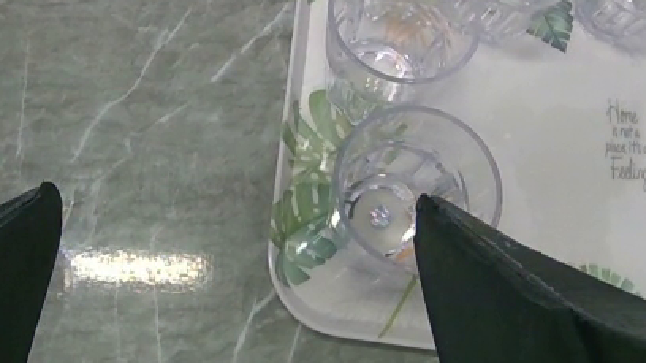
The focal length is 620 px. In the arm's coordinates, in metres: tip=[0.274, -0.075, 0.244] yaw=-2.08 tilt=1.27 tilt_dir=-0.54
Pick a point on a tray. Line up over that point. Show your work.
Tray: pixel (634, 168)
Where the gripper would land: (205, 312)
Gap right in the picture ~ 0.280 m
Gap up in the picture ~ 0.098 m
Picture right, in the arm's axes = (cos(yaw), sin(yaw)) = (cos(-2.08), sin(-2.08)) = (-0.487, -0.873)
Picture up, in the arm's axes = (-sin(yaw), cos(yaw)) = (0.873, -0.487)
Move = gap right * picture right + gap up * picture up = 0.280 * (-0.487, -0.873) + 0.098 * (0.873, -0.487) = (-0.051, -0.292) m
New position = tip + move = (0.274, -0.075) + (-0.051, -0.292) = (0.223, -0.367) m
Length of the move = sqrt((-0.051)**2 + (-0.292)**2) = 0.296 m
Lined up to begin with (within 0.02 m)? 0.296 >= 0.02, so no
